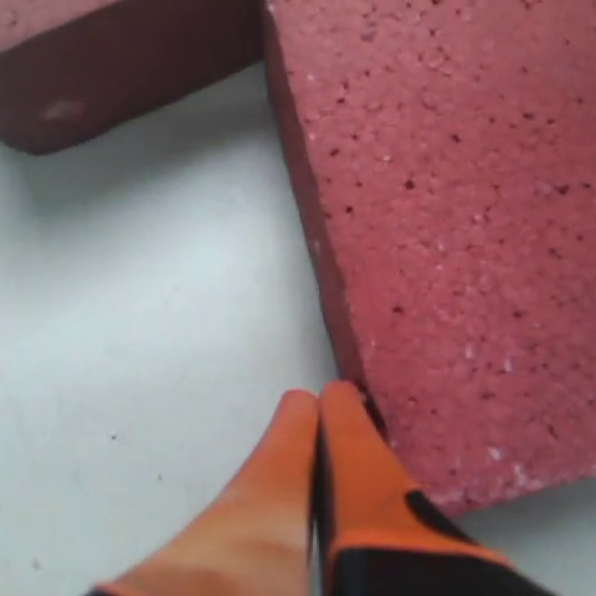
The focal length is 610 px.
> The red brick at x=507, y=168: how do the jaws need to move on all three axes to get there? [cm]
right: 3.9 centimetres / up: 4.8 centimetres / forward: 2.5 centimetres
